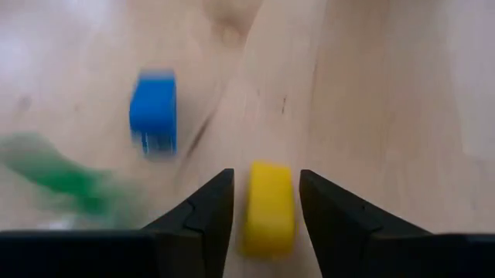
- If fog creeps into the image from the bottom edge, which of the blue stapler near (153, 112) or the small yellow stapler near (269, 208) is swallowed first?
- the small yellow stapler
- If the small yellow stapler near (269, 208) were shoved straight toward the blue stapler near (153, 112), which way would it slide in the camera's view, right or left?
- left
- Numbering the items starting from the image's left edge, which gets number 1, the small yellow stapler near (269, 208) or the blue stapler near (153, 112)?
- the blue stapler
